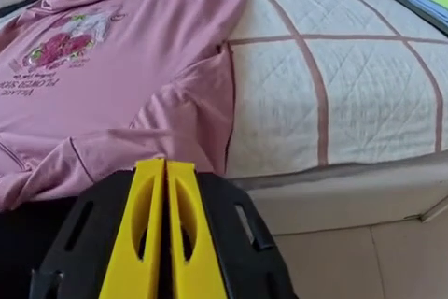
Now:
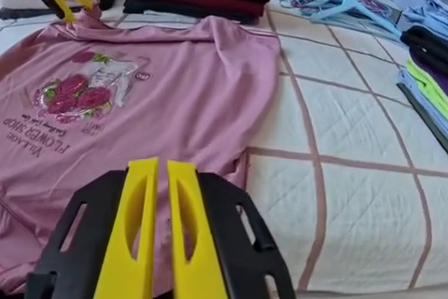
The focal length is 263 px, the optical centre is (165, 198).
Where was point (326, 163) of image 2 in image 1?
[309, 39]
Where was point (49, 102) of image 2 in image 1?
[37, 59]
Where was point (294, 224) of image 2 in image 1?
[292, 91]
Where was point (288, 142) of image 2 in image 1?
[267, 30]
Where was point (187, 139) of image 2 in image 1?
[167, 48]
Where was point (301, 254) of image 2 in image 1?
[310, 123]
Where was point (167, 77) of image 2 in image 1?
[140, 11]
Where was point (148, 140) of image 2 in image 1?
[133, 57]
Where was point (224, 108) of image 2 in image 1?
[198, 18]
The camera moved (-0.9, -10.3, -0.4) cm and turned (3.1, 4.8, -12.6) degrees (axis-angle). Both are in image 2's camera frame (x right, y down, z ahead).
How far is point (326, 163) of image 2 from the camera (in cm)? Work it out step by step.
In image 1: (309, 39)
Lens distortion: too large to triangulate
Depth ≈ 31.0 cm
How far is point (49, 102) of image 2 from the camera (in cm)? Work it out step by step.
In image 1: (37, 59)
Lens distortion: too large to triangulate
Depth ≈ 36.8 cm
